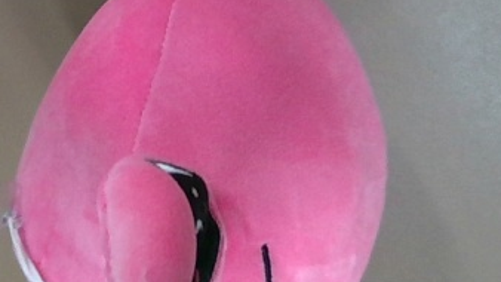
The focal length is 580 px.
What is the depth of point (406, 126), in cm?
41.0
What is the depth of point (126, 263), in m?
0.134
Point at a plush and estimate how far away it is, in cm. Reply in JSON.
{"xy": [214, 70], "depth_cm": 19.5}
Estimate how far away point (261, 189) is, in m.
0.183
